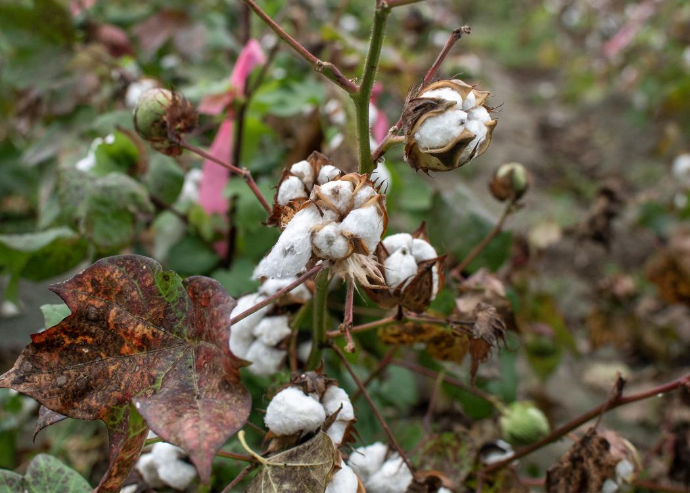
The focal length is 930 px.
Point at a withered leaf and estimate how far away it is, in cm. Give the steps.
Pixel: (298, 468)
Opposite edges: (247, 491), (337, 451)
Size in pixels = √((337 - 247)² + (491 - 451)²) = 98 px
Actual size ≈ 4.6 cm
Distance = focal length · actual size / size in pixels = 930 · 4.6 / 98 = 43.7 cm
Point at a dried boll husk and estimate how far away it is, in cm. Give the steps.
Pixel: (445, 125)
Opposite edges: (409, 164), (480, 91)
Size in pixels = √((480 - 409)² + (164 - 91)²) = 102 px
Actual size ≈ 4.5 cm
Distance = focal length · actual size / size in pixels = 930 · 4.5 / 102 = 41.0 cm
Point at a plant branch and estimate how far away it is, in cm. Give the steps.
Pixel: (373, 409)
Opposite edges: (334, 345), (413, 472)
Size in pixels = √((413 - 334)² + (472 - 345)²) = 150 px
Actual size ≈ 8.1 cm
Distance = focal length · actual size / size in pixels = 930 · 8.1 / 150 = 50.2 cm
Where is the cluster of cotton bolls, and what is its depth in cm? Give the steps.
Pixel: (332, 231)
Opposite edges: (260, 275), (384, 196)
Size in pixels = √((384 - 260)² + (275 - 196)²) = 147 px
Actual size ≈ 6.4 cm
Distance = focal length · actual size / size in pixels = 930 · 6.4 / 147 = 40.5 cm
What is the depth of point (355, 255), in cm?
41.4
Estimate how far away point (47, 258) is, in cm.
64.9
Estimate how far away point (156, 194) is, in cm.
67.8
